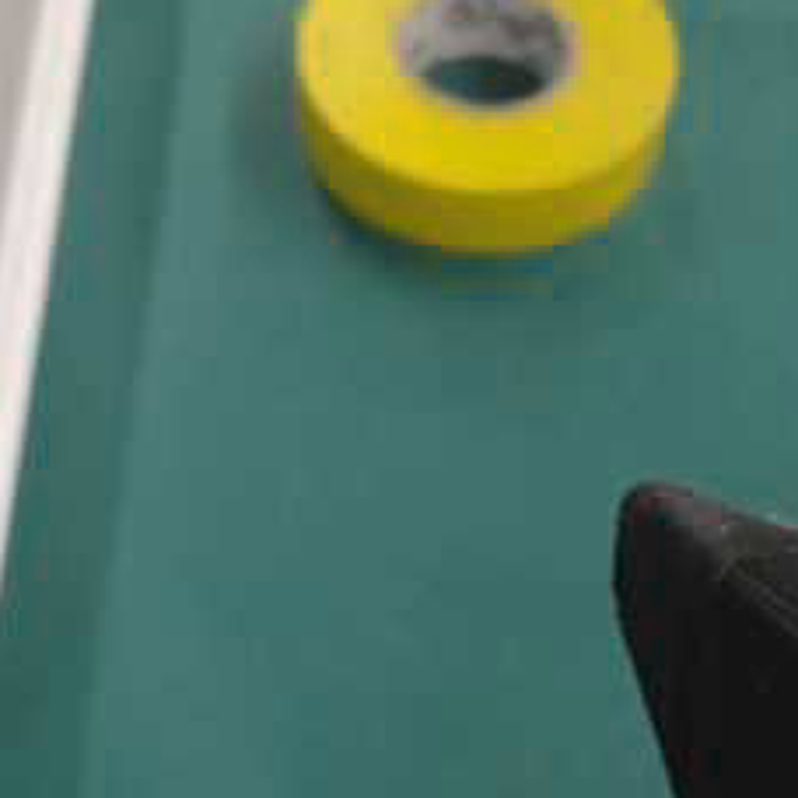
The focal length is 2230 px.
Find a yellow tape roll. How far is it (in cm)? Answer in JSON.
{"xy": [484, 57], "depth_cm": 46.2}
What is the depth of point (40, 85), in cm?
40.2
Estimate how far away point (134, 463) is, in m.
0.41
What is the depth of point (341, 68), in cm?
43.6
